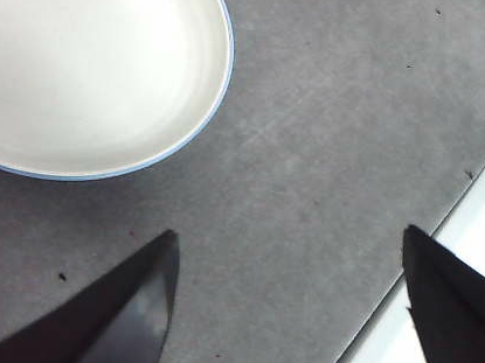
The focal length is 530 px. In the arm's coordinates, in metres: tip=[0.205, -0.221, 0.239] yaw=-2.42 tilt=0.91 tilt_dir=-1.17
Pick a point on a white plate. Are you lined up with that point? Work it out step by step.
White plate: pixel (71, 30)
Spot straight below the gripper: (149, 336)
Gap right in the picture ~ -0.073 m
Gap up in the picture ~ 0.168 m
Picture right, in the arm's axes = (cos(yaw), sin(yaw)) = (cos(-2.42), sin(-2.42)) = (-0.751, -0.661)
Picture up, in the arm's axes = (-sin(yaw), cos(yaw)) = (0.661, -0.751)
Move = gap right * picture right + gap up * picture up = -0.073 * (-0.751, -0.661) + 0.168 * (0.661, -0.751) = (0.166, -0.078) m
New position = tip + move = (0.205, -0.221) + (0.166, -0.078) = (0.371, -0.299) m
Distance to move = sqrt(0.166**2 + (-0.078)**2) = 0.183 m
Lined up (within 0.02 m)? 0.183 >= 0.02, so no
